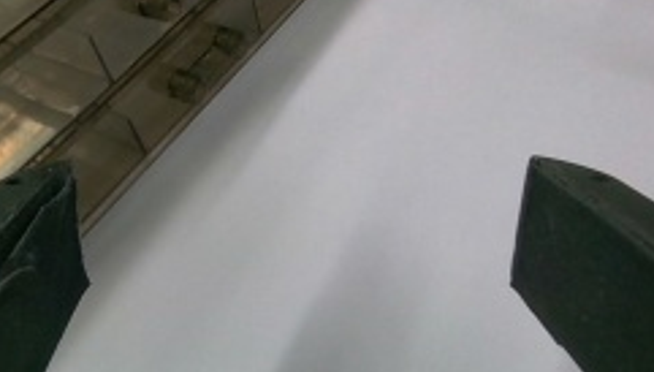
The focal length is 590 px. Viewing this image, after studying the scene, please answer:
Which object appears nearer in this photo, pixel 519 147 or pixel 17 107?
pixel 17 107

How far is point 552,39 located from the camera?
219mm

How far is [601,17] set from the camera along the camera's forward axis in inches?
8.83

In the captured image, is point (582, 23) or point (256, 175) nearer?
point (256, 175)

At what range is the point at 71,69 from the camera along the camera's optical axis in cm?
15.9

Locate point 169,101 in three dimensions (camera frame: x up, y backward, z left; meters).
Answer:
(0.029, -0.195, 0.054)

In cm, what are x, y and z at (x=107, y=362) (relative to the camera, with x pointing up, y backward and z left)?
(-4.9, -15.7, 6.0)

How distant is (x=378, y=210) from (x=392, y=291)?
0.088 ft

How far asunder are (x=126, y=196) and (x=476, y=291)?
112 mm

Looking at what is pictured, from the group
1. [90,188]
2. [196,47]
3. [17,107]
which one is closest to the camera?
[17,107]

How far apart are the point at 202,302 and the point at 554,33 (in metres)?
0.156

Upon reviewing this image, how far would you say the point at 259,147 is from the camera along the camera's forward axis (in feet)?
0.655

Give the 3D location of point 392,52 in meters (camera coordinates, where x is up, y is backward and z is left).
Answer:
(0.050, -0.223, -0.023)

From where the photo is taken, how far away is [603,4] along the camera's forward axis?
0.749 feet

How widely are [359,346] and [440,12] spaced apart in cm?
14.0

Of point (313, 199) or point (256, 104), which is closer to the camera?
point (313, 199)

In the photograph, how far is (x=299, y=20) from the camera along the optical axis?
241 millimetres

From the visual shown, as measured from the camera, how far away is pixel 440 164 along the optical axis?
0.620 feet

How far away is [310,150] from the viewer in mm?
197

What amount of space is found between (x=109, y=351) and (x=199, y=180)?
0.062 metres

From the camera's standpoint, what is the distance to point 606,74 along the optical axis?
20.7 cm

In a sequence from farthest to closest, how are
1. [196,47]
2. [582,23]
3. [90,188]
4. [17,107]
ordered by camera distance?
1. [582,23]
2. [196,47]
3. [90,188]
4. [17,107]

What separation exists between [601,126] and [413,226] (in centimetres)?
6.8
